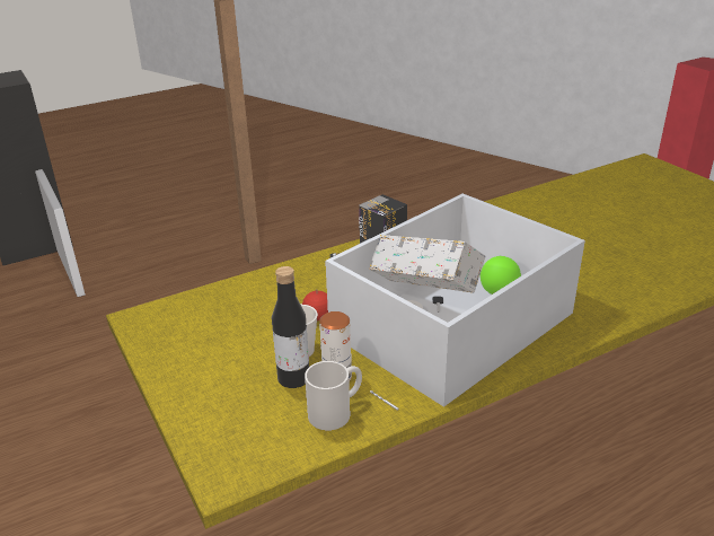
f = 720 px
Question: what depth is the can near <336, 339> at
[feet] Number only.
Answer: 4.1

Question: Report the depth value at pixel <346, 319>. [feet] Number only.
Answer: 4.1

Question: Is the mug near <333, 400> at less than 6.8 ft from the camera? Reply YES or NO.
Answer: YES

